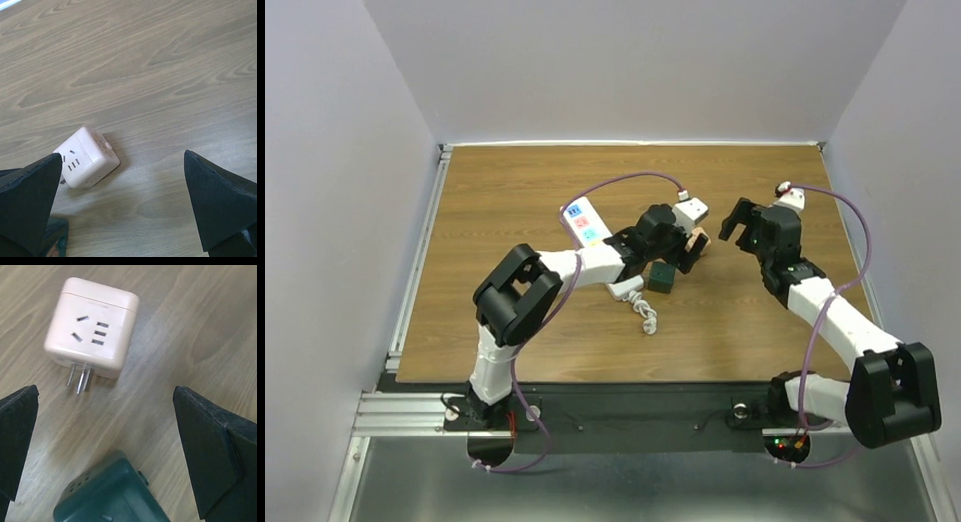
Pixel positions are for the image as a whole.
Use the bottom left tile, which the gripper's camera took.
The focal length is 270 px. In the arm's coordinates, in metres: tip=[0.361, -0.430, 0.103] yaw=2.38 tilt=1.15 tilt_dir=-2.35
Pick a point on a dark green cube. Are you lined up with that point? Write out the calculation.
Dark green cube: pixel (110, 498)
Where the gripper would land, going straight down: (105, 405)
Offset right in the image ≈ 0.003 m
Offset up in the image ≈ -0.061 m
Image right, in the arm's axes = (cos(yaw), sin(yaw)) = (cos(2.38), sin(2.38)) = (-0.724, 0.690)
Image up, in the arm's axes = (-sin(yaw), cos(yaw)) = (-0.690, -0.724)
Move = offset right * image right + offset up * image up = 0.003 * (-0.724, 0.690) + (-0.061) * (-0.690, -0.724) = (0.040, 0.046) m
New position = tip + move = (0.361, -0.430) + (0.040, 0.046) = (0.401, -0.384) m
Length of the move = sqrt(0.040^2 + 0.046^2) = 0.061 m
Lined up (within 0.02 m)? 0.061 >= 0.02, so no
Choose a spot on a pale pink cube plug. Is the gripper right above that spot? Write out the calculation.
Pale pink cube plug: pixel (94, 329)
Where the gripper would land, going straight down: (105, 405)
Offset right in the image ≈ -0.007 m
Offset up in the image ≈ 0.045 m
Image right, in the arm's axes = (cos(yaw), sin(yaw)) = (cos(2.38), sin(2.38)) = (-0.724, 0.690)
Image up, in the arm's axes = (-sin(yaw), cos(yaw)) = (-0.690, -0.724)
Move = offset right * image right + offset up * image up = -0.007 * (-0.724, 0.690) + 0.045 * (-0.690, -0.724) = (-0.026, -0.037) m
New position = tip + move = (0.361, -0.430) + (-0.026, -0.037) = (0.335, -0.467) m
Length of the move = sqrt((-0.026)^2 + (-0.037)^2) = 0.045 m
Lined up (within 0.02 m)? 0.045 >= 0.02, so no
